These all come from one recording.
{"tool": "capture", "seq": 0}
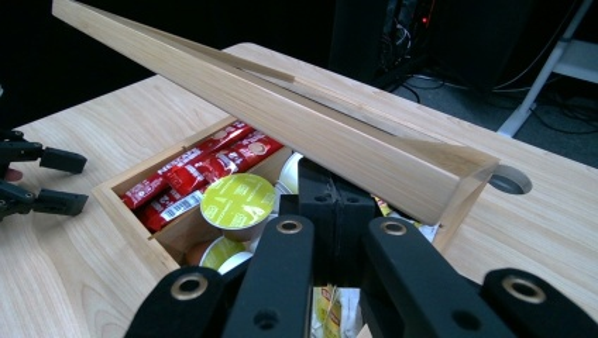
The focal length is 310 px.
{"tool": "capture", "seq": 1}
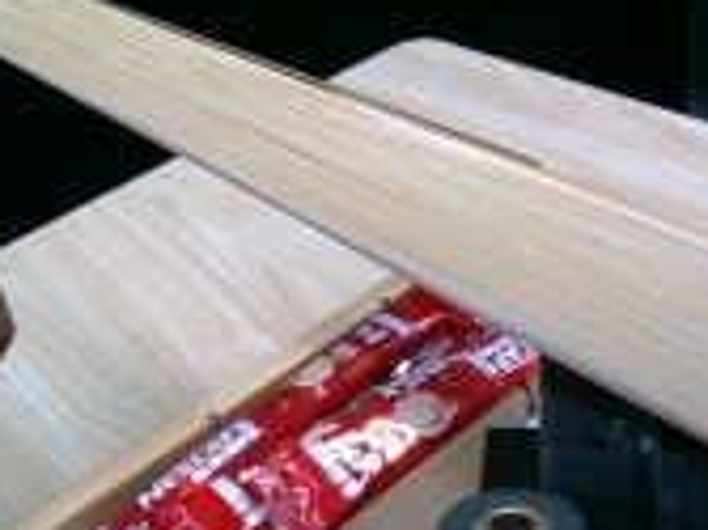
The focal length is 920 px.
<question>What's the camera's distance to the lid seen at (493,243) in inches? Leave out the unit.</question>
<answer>3.2</answer>
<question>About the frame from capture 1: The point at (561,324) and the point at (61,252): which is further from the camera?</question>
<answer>point at (61,252)</answer>
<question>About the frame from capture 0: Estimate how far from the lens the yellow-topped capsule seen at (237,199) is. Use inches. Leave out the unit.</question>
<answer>8.5</answer>
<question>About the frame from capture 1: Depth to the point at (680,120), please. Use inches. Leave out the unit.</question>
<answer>20.2</answer>
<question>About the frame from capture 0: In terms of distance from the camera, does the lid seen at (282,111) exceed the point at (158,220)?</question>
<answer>No.</answer>
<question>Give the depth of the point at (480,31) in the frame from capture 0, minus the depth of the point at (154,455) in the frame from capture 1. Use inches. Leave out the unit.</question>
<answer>45.5</answer>
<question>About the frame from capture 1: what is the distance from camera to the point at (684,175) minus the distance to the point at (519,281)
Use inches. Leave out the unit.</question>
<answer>15.4</answer>
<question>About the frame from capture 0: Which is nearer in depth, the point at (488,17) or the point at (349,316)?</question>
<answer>point at (349,316)</answer>
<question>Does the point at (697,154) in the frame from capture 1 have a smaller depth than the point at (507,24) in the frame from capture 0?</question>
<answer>Yes.</answer>
